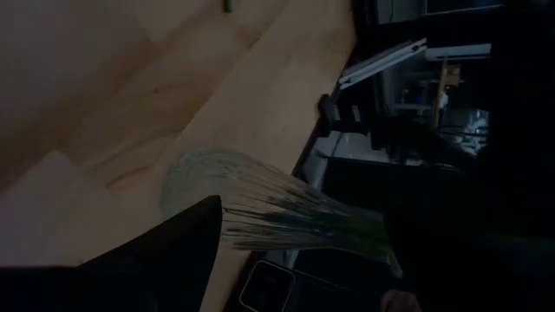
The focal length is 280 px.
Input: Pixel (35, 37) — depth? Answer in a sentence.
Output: Pixel (35, 37) lies at roughly 4.8 inches from the camera.
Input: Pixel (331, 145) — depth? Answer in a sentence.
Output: Pixel (331, 145) lies at roughly 113.6 inches from the camera.
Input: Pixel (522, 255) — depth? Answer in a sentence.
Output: Pixel (522, 255) lies at roughly 2.4 inches from the camera.
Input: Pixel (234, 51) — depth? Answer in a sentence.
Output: Pixel (234, 51) lies at roughly 9.0 inches from the camera.
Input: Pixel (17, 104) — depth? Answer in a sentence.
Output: Pixel (17, 104) lies at roughly 4.7 inches from the camera.
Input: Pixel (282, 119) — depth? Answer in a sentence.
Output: Pixel (282, 119) lies at roughly 12.0 inches from the camera.
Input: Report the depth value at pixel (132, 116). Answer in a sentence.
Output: The distance between the lens and pixel (132, 116) is 6.4 inches.
